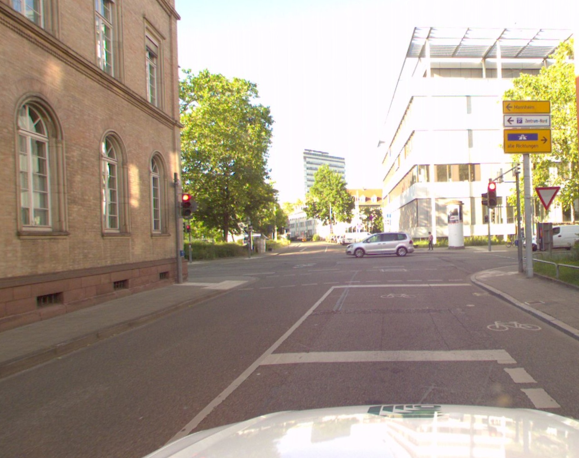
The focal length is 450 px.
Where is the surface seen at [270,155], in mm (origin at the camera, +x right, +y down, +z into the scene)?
(-1121, -6180, 40072)

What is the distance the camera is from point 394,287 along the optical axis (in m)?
12.8

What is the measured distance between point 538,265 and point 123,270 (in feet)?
40.5

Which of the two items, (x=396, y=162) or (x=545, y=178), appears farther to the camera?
(x=396, y=162)

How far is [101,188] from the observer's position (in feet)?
44.0

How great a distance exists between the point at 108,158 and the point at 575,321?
12.6 m

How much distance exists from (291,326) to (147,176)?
386 inches

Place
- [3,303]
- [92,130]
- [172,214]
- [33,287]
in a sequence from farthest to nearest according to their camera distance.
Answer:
1. [172,214]
2. [92,130]
3. [33,287]
4. [3,303]

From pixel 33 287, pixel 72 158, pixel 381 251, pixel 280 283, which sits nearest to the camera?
pixel 33 287

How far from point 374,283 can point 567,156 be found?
3097 cm

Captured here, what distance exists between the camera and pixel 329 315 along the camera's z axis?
873 centimetres

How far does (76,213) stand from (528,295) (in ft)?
35.6

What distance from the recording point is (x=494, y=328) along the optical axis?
6.74 meters

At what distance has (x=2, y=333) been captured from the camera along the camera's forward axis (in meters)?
9.37

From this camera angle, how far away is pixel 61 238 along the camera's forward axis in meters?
11.5

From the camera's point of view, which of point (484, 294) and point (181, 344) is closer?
point (181, 344)

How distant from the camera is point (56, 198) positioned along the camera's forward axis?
38.1 feet

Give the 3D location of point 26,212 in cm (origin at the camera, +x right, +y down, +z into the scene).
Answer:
(-518, -34, 1093)

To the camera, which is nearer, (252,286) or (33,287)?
(33,287)

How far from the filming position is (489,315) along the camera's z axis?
7.85 m

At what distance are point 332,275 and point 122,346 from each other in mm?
10132

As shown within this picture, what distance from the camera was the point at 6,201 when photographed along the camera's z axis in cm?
995

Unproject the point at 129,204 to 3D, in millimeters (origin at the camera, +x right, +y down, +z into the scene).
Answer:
(-4415, -705, 14774)
